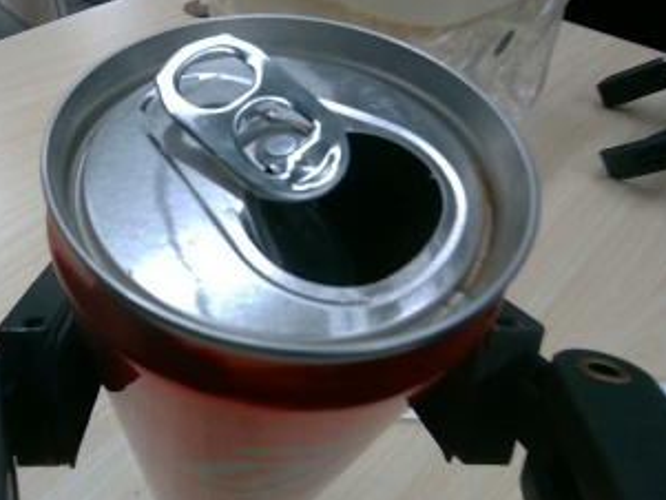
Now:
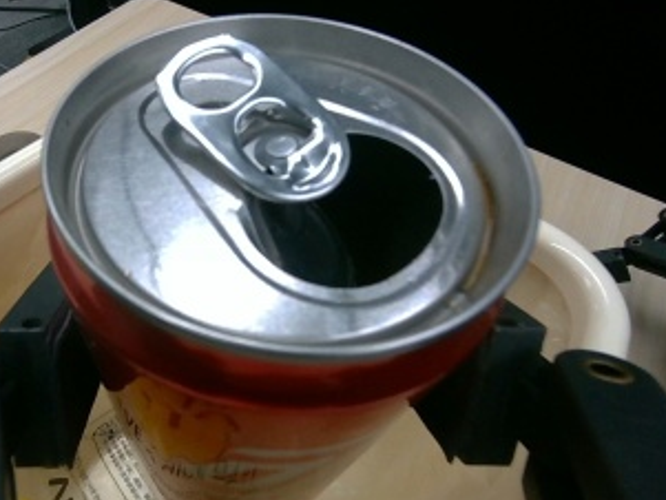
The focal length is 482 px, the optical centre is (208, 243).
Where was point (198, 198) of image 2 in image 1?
moved
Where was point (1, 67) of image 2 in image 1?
hidden
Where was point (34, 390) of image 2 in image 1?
on the gripper
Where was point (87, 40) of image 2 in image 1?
out of view
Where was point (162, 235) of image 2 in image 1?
moved
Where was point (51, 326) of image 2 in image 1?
on the gripper
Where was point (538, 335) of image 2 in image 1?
on the gripper
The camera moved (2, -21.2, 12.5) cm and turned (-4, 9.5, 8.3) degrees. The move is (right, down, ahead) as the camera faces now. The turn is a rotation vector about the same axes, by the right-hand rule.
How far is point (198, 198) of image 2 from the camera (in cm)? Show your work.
Same point in image 1: it moved, so can't triangulate
Depth by eye ≈ 7.2 cm
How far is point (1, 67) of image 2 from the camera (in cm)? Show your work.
Same point in image 1: hidden, so can't triangulate
Depth by eye ≈ 152.6 cm
